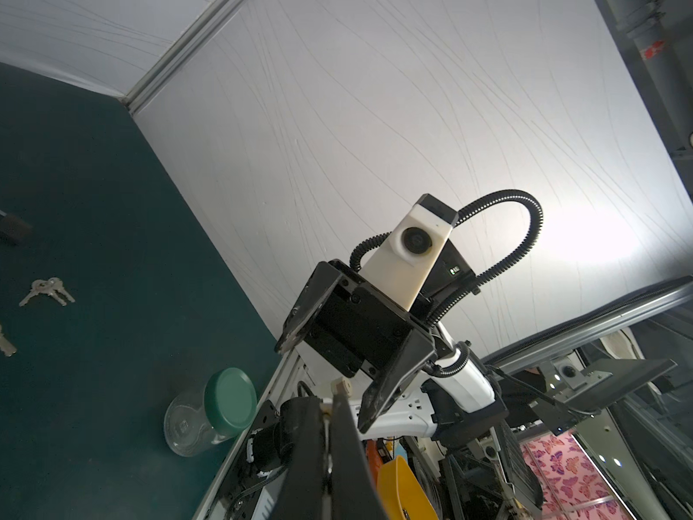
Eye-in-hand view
### Is it the spot at pixel (654, 130) or the spot at pixel (150, 282) that's closer to the camera?
the spot at pixel (150, 282)

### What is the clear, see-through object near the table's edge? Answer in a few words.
A plastic jar

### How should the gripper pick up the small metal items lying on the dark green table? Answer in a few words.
Pinch gently, close to the tabletop

### Need depth of the spot at pixel (90, 57) from the camera.
21.3 inches

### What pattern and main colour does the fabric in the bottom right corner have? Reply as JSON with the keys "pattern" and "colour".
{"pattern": "butterfly-like shapes", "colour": "pink"}

### Determine whether the round green lid seen at (208, 411) is positioned at a distance of less than 8.4 inches from the camera. Reply YES or NO.
NO

